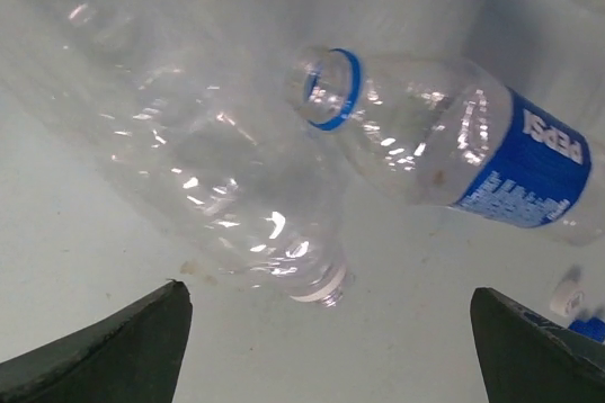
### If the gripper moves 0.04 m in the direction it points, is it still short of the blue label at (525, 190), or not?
Yes

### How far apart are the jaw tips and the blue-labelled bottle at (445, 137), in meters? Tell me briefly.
0.096 m.

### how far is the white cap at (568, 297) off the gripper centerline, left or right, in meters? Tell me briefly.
Probably 0.196 m to the right.

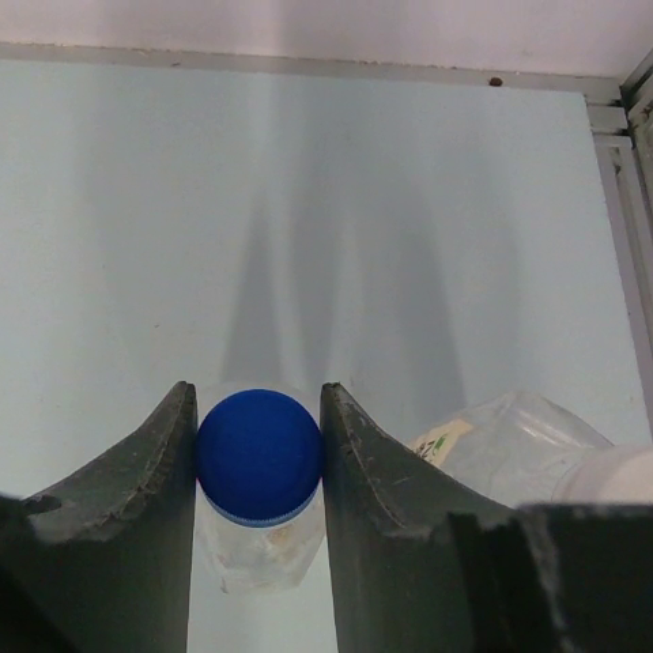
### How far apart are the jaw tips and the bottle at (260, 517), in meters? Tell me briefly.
0.036 m.

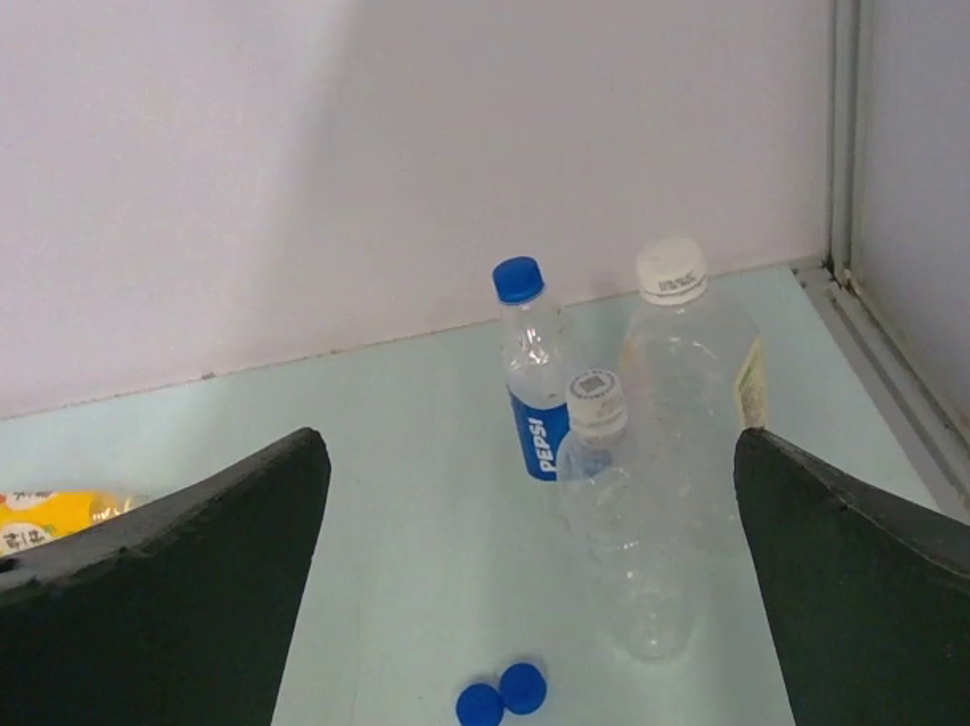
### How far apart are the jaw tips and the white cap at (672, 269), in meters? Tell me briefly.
0.258 m.

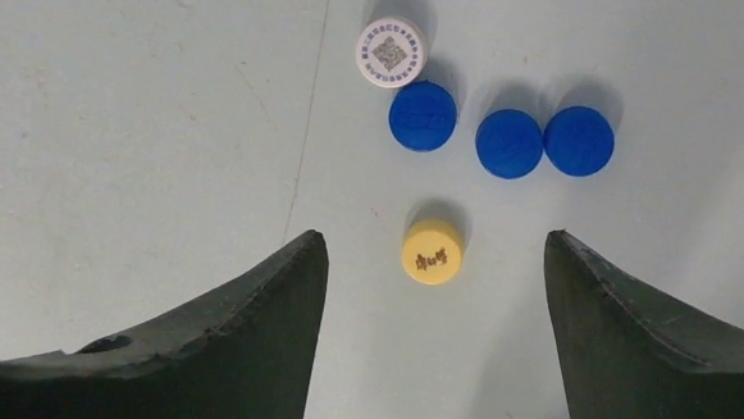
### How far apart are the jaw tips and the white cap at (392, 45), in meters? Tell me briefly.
0.110 m.

